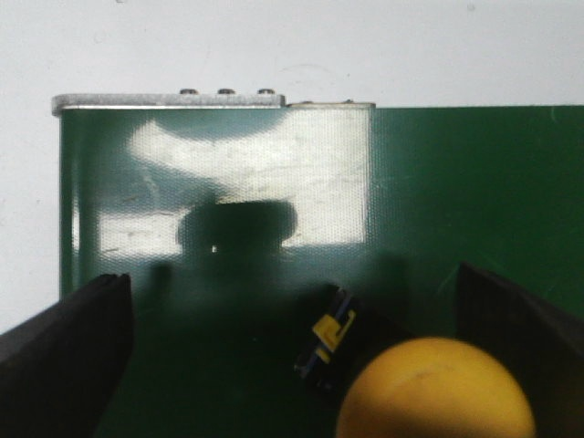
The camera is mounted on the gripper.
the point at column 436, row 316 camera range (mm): 158
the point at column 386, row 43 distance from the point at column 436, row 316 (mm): 146
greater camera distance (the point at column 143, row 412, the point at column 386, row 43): point at column 386, row 43
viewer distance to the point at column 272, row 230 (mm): 155
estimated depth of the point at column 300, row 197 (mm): 157
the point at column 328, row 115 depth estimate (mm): 159
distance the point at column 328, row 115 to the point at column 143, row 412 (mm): 118
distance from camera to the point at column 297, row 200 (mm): 157
